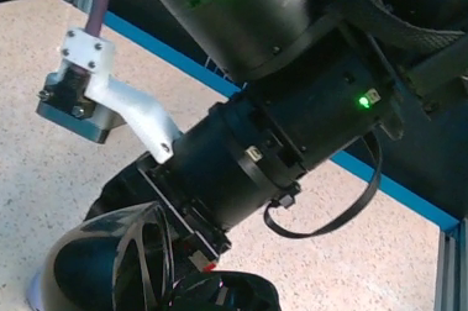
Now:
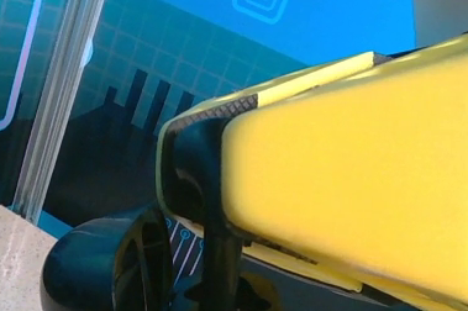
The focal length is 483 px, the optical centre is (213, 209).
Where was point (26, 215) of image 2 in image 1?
[77, 5]
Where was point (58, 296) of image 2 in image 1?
on the gripper
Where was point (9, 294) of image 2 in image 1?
hidden
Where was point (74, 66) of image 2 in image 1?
out of view
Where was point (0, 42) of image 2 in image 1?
out of view
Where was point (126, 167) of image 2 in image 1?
out of view
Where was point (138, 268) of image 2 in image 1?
on the gripper
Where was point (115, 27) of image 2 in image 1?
out of view
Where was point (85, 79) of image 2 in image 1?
out of view
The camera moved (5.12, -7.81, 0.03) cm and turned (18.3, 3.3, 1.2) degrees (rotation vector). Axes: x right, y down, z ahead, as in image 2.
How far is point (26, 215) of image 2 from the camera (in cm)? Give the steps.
Same point in image 1: (77, 5)
Lens distortion: small
Without the rotation = (77, 5) rotated by (-18.3, -3.3, -1.2) degrees = (55, 171)
Parallax in y = 171 - 215 = -44 px
Pixels from centre = 171 - 209 = -38 px
Depth = (focal length * move down - pixels from centre * move ahead) / parallax = (483 * (-7.81) - (-38) * 0.03) / (-44) = (-3772.23 - (-1.14)) / (-44) = -3771.09 / (-44) = 85.7 cm
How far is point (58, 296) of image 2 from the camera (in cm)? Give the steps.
Same point in image 1: it moves with the camera, so can't triangulate
Depth: about 6.8 cm
